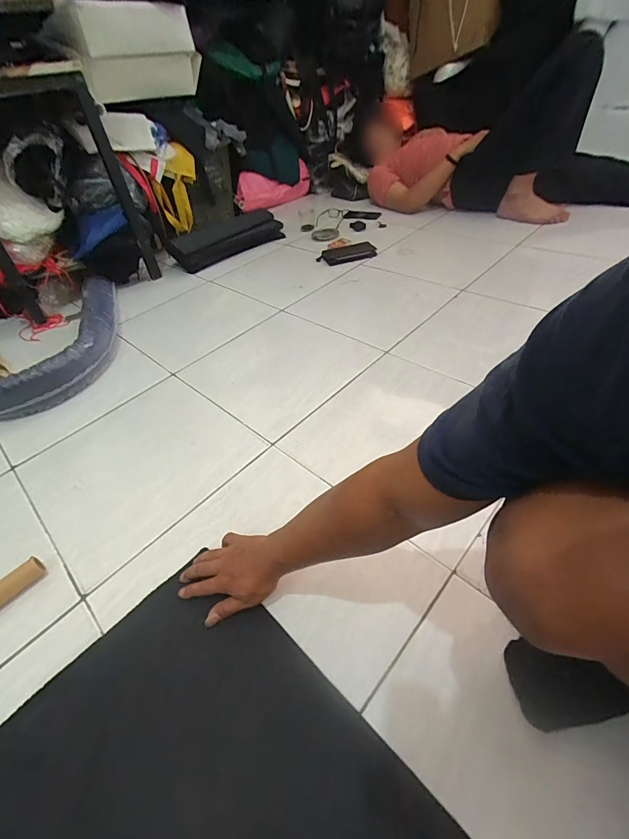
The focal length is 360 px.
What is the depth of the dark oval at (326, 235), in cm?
150.7
